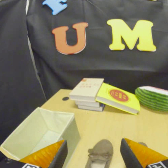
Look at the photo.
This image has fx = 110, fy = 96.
Operator: What distance is the surface at (138, 77) from the camera at? Answer in millimeters.
Robot: It's about 797mm away.
Operator: Find the real distance, not the image one, between the watermelon-shaped plush seen at (156, 98) and the yellow book seen at (118, 98). Answer in millimeters.
Robot: Straight line: 226mm.
Operator: please estimate depth for the watermelon-shaped plush seen at (156, 98)
Answer in millimeters.
Robot: Maybe 510mm.
Operator: whether the surface at (133, 92) is farther from the viewer than the yellow book seen at (118, 98)
Robot: yes
Operator: Along the viewing direction, how far away is the surface at (12, 70)? Answer in millimeters.
Robot: 904mm from the camera.
Operator: I'd like to know the distance between the surface at (133, 92) and the surface at (12, 70). Answer in millimeters.
Robot: I'd say 1135mm.
Operator: For this photo, is the surface at (113, 131) or the surface at (95, 102) closer to the camera?
Robot: It's the surface at (113, 131).
Operator: Am I right that the surface at (86, 30) is closer to the camera than the surface at (34, 85), or not?
Robot: yes
